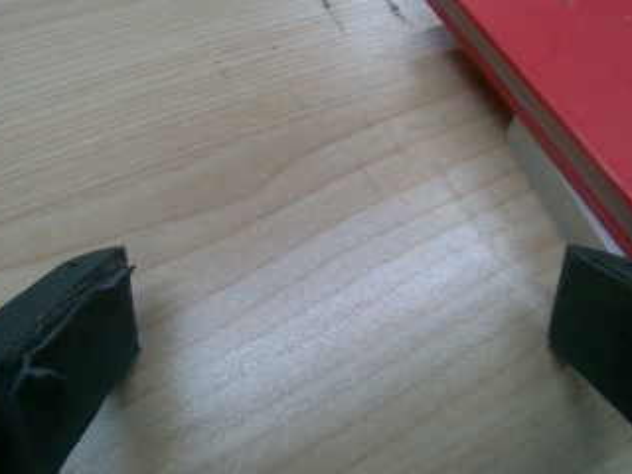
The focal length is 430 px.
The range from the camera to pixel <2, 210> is 10.9 centimetres.
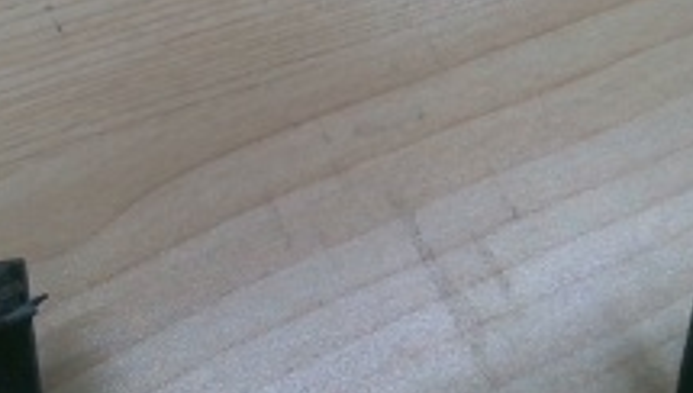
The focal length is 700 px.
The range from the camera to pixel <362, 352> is 10.2 centimetres.
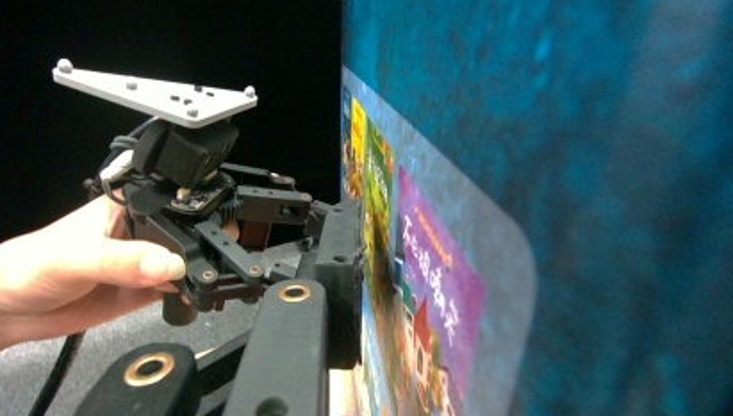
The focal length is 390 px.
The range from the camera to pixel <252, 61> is 110.6 centimetres.
